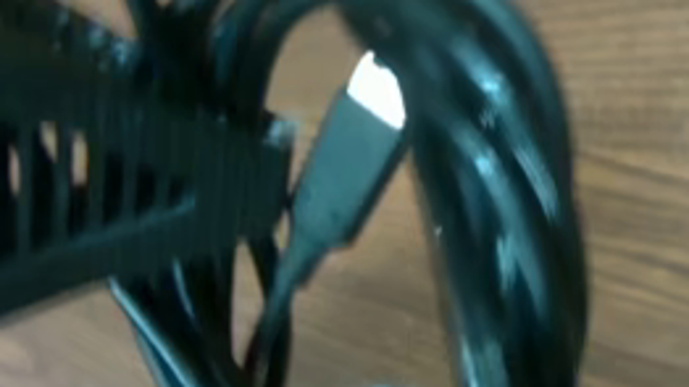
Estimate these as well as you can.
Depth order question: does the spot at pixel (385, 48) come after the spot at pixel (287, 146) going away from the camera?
No
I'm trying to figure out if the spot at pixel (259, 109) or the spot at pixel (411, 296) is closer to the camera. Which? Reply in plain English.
The nearer to the camera, of the spot at pixel (259, 109) and the spot at pixel (411, 296), is the spot at pixel (259, 109).
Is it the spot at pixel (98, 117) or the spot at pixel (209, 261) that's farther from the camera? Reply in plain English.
Of the spot at pixel (98, 117) and the spot at pixel (209, 261), the one farther from the camera is the spot at pixel (209, 261).
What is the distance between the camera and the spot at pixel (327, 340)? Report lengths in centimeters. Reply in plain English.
Looking through the camera, the spot at pixel (327, 340) is about 38.6 cm away.
